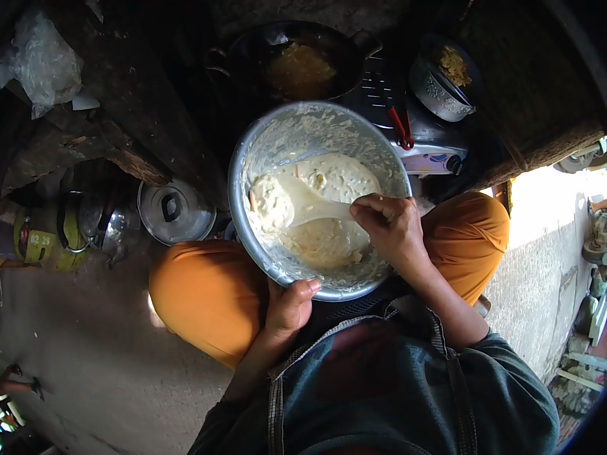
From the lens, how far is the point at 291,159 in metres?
0.324

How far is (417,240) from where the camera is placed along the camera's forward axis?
0.222 m

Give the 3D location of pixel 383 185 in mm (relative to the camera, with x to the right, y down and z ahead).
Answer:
(122, -62, 336)

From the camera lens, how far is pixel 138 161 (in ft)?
0.783

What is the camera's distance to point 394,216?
0.757ft

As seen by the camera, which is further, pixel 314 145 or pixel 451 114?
pixel 451 114

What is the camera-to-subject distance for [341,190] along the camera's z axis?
1.086 ft

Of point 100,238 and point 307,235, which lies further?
point 100,238

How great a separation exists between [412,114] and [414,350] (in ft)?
1.759

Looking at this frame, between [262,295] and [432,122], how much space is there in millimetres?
589

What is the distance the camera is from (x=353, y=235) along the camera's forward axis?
322 millimetres

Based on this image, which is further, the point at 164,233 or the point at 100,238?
the point at 164,233

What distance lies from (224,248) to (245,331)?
0.350 feet

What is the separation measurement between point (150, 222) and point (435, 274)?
0.658 m

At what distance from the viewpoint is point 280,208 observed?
0.275 m

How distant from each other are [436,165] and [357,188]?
0.360m

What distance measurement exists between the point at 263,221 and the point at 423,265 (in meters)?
0.186

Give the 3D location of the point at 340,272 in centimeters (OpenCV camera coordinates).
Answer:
(4.8, 5.8, 29.7)

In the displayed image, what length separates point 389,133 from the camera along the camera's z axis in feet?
1.675

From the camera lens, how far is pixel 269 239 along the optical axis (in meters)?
0.283

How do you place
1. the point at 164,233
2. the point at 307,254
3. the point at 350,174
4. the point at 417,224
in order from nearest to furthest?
the point at 417,224 < the point at 307,254 < the point at 350,174 < the point at 164,233

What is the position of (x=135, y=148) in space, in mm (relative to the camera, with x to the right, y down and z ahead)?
(-193, -93, 210)

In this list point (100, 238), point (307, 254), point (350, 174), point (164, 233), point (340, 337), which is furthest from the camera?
point (164, 233)
